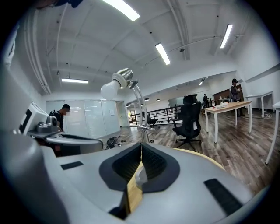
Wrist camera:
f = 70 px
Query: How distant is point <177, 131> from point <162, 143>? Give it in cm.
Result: 70.7 centimetres
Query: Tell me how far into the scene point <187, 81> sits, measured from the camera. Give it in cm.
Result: 289.2 centimetres
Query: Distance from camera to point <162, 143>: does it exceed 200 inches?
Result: no
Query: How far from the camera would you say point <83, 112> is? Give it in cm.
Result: 319.9 centimetres
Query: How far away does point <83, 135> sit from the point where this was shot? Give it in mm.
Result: 2976 millimetres
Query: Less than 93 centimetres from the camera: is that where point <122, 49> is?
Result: no
